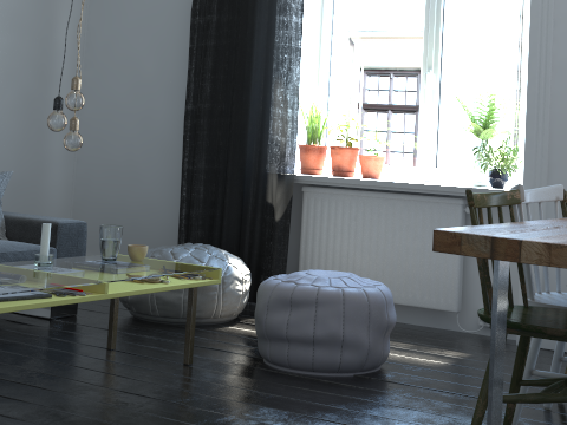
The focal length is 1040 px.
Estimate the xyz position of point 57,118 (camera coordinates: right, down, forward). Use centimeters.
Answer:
(-84, -35, 391)

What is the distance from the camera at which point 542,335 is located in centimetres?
319

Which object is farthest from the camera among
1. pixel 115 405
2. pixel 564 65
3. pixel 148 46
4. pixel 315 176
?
pixel 148 46

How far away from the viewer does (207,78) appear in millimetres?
6182

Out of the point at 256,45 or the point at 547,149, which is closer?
the point at 547,149

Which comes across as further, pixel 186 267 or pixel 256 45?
pixel 186 267

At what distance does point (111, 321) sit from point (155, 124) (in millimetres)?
2187

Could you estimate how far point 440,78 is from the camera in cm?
607

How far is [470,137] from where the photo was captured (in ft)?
19.6

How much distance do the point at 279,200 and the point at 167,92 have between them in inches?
46.6

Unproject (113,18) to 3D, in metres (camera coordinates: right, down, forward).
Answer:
(-1.12, -1.28, 6.80)

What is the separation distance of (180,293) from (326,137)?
1.66 meters

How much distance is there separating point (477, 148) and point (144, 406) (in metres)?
2.54

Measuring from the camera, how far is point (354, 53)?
20.9ft

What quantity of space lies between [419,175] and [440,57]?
708 mm

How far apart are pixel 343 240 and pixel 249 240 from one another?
1.79ft

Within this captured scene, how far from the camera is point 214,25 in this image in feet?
20.2

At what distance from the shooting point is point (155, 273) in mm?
9179

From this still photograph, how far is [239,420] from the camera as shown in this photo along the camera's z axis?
3638 mm

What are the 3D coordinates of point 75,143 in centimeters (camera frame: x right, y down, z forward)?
(-79, -27, 401)

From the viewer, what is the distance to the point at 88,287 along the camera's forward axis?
393 centimetres

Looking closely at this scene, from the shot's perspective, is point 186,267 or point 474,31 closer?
point 474,31

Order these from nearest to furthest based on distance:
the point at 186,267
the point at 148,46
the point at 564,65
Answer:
the point at 564,65 < the point at 148,46 < the point at 186,267
